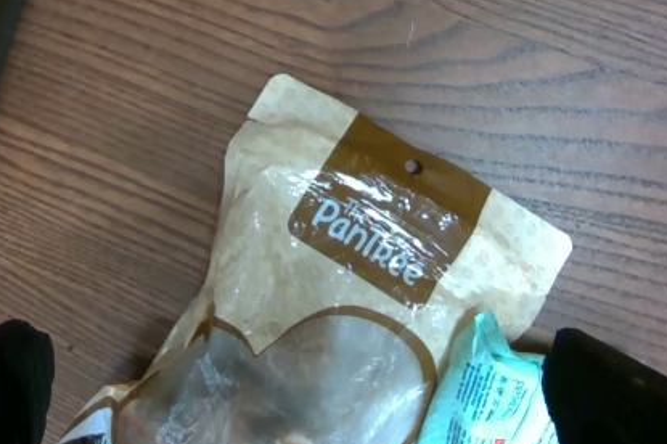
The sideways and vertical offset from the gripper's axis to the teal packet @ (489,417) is 7.8 cm to the right and 10.7 cm down.
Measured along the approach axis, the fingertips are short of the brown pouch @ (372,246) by 11.4 cm.
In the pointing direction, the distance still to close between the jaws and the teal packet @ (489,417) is 7.0 cm.
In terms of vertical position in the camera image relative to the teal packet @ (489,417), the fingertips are further up.
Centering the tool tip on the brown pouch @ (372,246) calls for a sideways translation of 3.4 cm to the right.
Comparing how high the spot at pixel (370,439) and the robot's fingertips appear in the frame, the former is lower.
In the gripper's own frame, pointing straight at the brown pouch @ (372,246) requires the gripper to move down.
